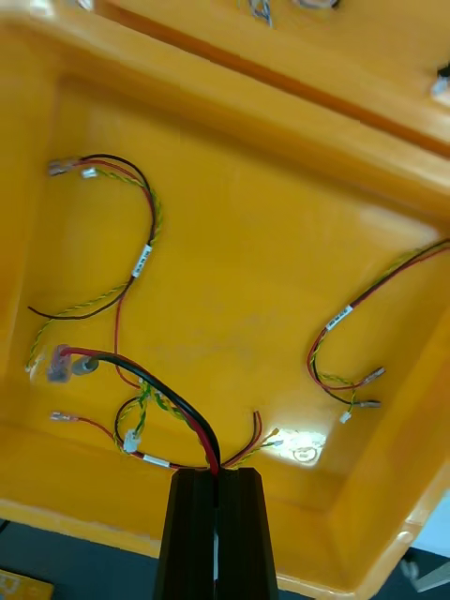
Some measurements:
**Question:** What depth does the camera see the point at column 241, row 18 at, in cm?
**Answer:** Approximately 21.0 centimetres

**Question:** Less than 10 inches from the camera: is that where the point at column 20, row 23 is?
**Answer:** Yes

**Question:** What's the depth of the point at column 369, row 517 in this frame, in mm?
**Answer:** Approximately 289 millimetres

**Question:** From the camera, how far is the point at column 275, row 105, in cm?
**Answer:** Approximately 16.9 centimetres

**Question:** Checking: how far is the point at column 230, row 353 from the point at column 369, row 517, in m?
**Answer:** Approximately 0.171 metres

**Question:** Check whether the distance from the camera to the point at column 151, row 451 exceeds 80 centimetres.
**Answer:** No

